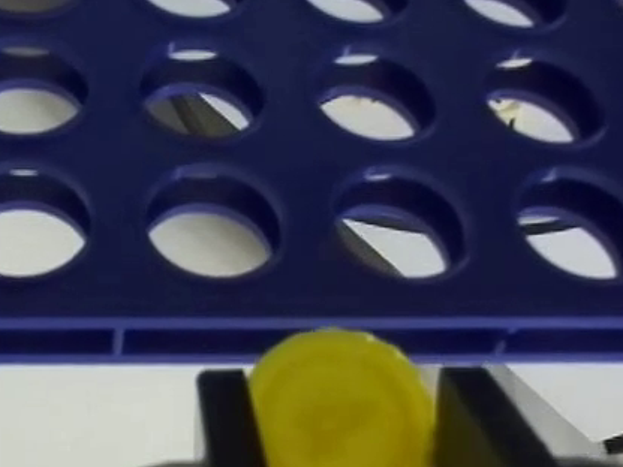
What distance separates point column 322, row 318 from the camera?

18.3 centimeters.

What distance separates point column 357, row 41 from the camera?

22.1 centimeters.

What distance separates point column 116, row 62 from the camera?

20.8 centimeters.

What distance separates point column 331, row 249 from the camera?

19.1 centimeters.

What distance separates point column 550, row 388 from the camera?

78.0 centimeters.

